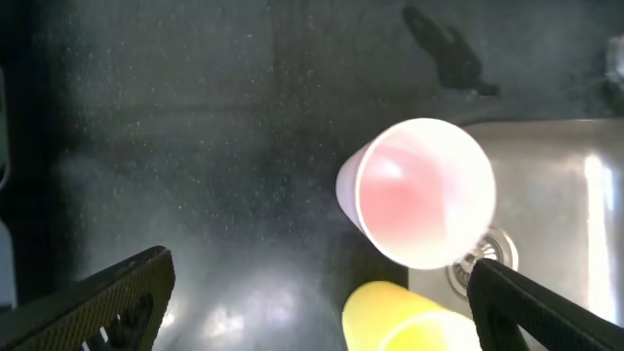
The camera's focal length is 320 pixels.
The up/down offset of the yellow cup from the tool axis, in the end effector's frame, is 2.9 inches down.
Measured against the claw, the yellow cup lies right.
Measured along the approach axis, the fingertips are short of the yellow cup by 2.0 inches.
